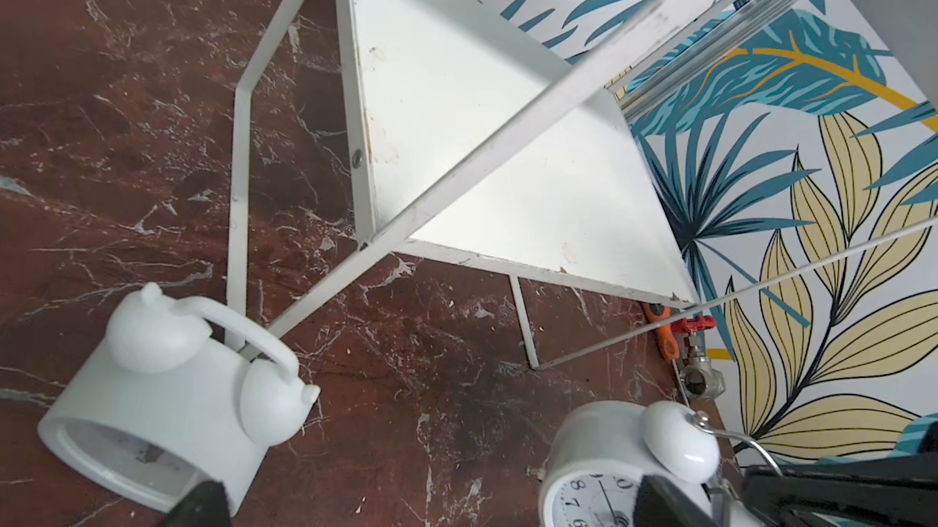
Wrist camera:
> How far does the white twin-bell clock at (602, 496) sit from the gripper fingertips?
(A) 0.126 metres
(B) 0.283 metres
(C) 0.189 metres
(C) 0.189 metres
